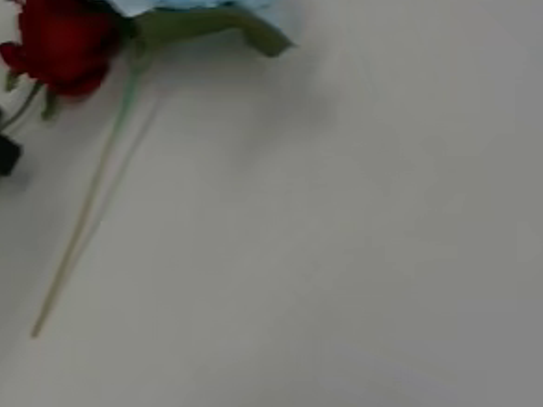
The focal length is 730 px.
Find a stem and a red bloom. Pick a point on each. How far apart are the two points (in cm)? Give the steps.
Stem: pixel (129, 95), depth: about 50.0 cm
Red bloom: pixel (64, 41), depth: about 49.1 cm
Gap in the image plane: about 5.6 cm
Depth gap = 50.0 - 49.1 = 0.9 cm
Total distance = sqrt(gap in the image plane^2 + depth gap^2) = sqrt(5.6^2 + 0.9^2) = 5.7 cm
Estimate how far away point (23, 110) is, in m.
0.550
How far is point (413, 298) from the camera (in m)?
0.342
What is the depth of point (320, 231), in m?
0.382
